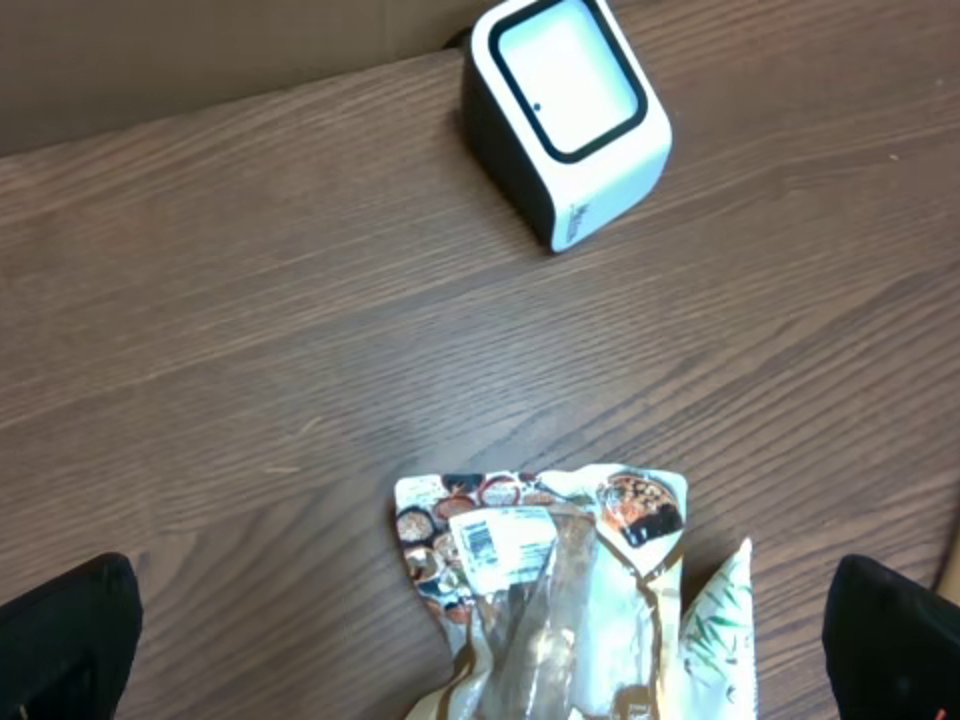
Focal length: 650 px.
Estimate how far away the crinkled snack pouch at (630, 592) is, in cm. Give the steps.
Actual size ≈ 16.7 cm
Edge pixels: (419, 592), (751, 592)
Apparent size = 751 − 419 = 332 px
Distance from the camera = focal length × actual size / apparent size = 650 × 16.7 / 332 = 32.7 cm
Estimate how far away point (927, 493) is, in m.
0.387
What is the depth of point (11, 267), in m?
0.373
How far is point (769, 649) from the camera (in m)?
0.353
